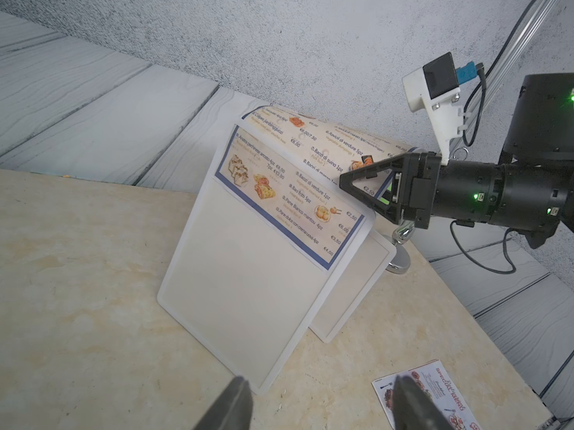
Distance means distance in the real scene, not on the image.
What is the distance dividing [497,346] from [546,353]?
11.1 centimetres

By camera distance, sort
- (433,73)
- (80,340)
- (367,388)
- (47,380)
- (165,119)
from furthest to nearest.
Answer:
(165,119)
(367,388)
(80,340)
(47,380)
(433,73)

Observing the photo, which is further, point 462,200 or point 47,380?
point 47,380

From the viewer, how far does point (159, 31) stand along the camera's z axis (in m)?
0.517

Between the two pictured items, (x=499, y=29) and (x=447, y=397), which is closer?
(x=447, y=397)

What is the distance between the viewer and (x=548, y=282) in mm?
606

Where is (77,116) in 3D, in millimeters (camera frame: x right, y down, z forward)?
(-371, -162, 530)

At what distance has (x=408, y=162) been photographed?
0.230m

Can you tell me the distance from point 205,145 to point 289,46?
276 mm

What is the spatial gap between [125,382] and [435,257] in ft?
2.995

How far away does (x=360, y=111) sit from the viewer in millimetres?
724

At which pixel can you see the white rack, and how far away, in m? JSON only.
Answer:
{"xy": [238, 280], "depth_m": 0.365}

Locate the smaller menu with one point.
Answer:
(433, 398)

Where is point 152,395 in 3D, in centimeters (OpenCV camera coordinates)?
(-16.6, 21.2, 33.0)

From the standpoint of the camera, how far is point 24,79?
19.01 inches

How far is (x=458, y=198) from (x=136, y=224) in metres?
0.530

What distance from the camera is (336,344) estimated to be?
1.563 ft

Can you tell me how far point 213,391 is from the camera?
1.164 feet

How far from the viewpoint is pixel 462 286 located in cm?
78.8
